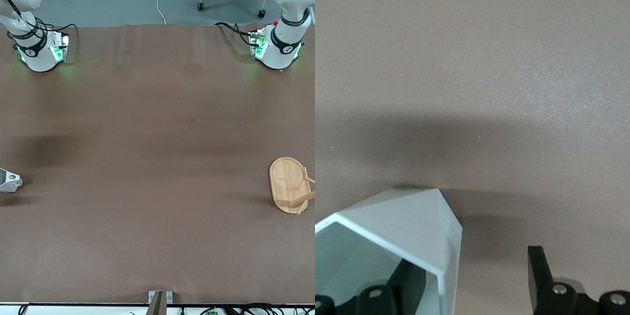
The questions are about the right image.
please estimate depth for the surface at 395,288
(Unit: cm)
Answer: Roughly 12.5 centimetres.
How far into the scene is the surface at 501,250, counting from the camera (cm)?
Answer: Maybe 21.1 centimetres.
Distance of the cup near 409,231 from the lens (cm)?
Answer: The cup near 409,231 sits about 14.1 centimetres away.
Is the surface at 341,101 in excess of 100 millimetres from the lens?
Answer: Yes
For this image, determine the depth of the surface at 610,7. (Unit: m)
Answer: I'd estimate 0.181 metres.
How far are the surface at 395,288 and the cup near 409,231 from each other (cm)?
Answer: About 2.5 centimetres, straight-line.
